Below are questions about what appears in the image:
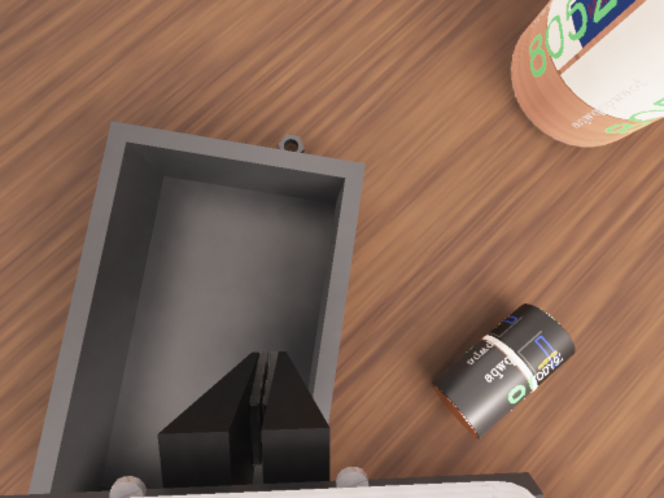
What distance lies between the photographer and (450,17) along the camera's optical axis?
7.95 inches

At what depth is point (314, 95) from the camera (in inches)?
7.59

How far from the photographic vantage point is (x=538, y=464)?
0.593 ft

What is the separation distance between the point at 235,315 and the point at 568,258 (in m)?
0.146

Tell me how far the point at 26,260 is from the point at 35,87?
0.073m

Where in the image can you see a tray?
[192,293]

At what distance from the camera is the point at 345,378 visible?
179 mm

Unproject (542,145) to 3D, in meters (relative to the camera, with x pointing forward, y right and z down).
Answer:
(0.198, 0.096, -0.047)

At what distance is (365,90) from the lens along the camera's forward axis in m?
0.195

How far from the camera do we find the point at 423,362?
0.182 metres

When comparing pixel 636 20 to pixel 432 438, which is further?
pixel 432 438

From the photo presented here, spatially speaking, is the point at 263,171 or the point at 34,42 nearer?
the point at 263,171

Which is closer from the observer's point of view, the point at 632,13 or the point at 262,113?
the point at 632,13

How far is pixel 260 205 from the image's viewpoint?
18.2 centimetres

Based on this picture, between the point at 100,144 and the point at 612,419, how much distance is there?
0.246m

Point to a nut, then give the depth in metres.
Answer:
(291, 140), 0.186 metres

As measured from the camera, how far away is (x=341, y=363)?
0.180 m

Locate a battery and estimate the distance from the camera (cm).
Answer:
[503,368], 15.9 cm

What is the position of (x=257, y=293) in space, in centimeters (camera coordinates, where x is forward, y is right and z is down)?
(17.8, -3.0, 1.8)

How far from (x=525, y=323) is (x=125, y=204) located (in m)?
0.151
